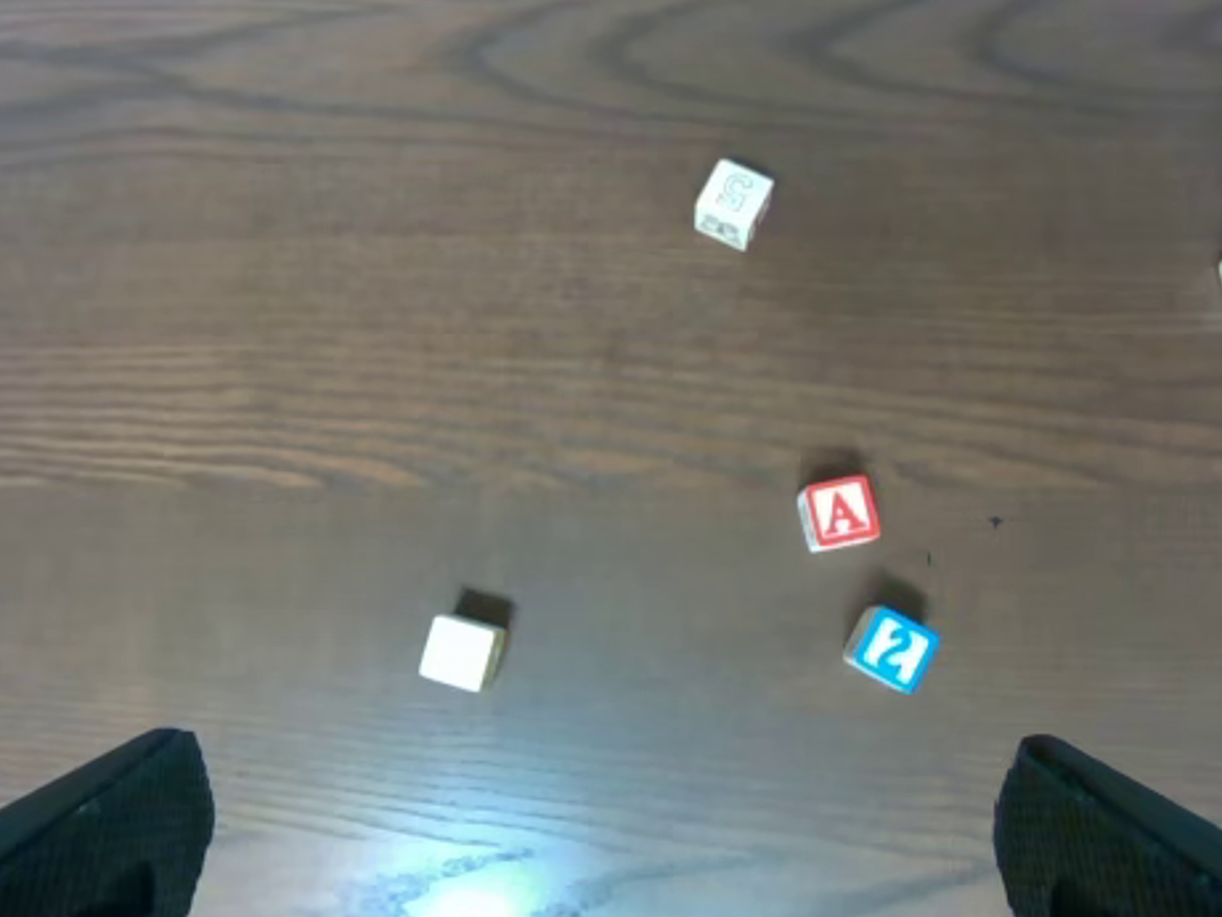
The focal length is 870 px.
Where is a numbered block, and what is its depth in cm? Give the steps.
Position in the image: (891, 645)
Endpoints: (854, 630), (925, 666)
Span in the image = sqrt((925 - 854)^2 + (666 - 630)^2) = 80 px
Real span: about 3.5 cm
Depth = focal length * real span / span in the image = 870 * 3.5 / 80 = 38.1 cm
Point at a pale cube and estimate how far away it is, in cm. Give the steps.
Position in the image: (462, 647)
Endpoints: (428, 644), (497, 663)
Span in the image = sqrt((497 - 428)^2 + (663 - 644)^2) = 72 px
Real span: about 3.5 cm
Depth = focal length * real span / span in the image = 870 * 3.5 / 72 = 42.3 cm
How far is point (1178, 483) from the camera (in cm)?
42.2
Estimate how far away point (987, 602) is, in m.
0.423
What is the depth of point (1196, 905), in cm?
6.5
